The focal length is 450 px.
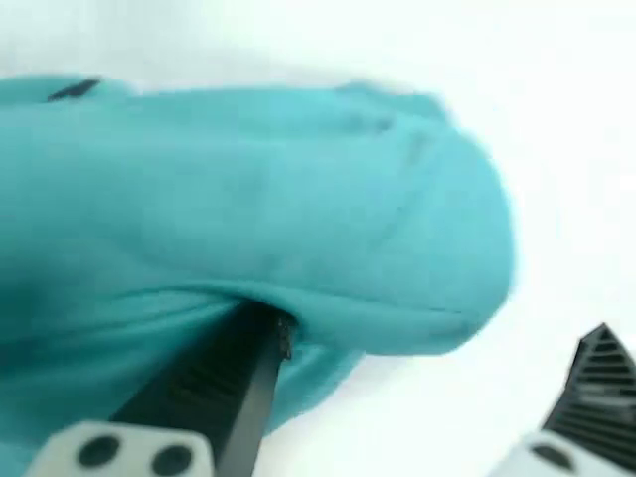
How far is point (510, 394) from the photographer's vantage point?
0.523 feet

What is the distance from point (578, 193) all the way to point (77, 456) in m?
0.15

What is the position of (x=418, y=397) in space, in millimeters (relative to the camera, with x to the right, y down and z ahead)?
(33, 57, 161)

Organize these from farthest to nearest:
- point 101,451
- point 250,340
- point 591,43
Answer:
1. point 591,43
2. point 250,340
3. point 101,451

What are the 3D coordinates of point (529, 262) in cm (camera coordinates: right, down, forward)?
(6.9, 0.8, 15.4)

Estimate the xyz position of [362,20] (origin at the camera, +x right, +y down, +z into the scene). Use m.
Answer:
(0.011, -0.071, 0.146)

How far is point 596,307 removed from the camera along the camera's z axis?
0.15 meters

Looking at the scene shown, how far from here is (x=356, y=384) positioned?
0.531 ft

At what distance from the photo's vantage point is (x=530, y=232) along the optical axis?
0.500 feet

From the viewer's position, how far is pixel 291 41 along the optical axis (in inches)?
5.81

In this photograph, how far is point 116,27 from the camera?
0.15 meters

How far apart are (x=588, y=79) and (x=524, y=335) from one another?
87mm

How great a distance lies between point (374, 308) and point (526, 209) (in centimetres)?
6.8

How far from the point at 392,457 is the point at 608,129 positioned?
5.33 inches

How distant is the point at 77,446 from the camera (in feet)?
0.23

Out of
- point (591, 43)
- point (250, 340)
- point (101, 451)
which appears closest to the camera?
point (101, 451)

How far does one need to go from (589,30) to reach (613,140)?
0.04 meters

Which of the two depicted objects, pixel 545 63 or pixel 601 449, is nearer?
pixel 601 449

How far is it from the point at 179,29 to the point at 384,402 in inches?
5.77

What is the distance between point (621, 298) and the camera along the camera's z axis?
15.3 cm

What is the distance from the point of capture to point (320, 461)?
6.54 inches

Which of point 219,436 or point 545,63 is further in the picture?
point 545,63
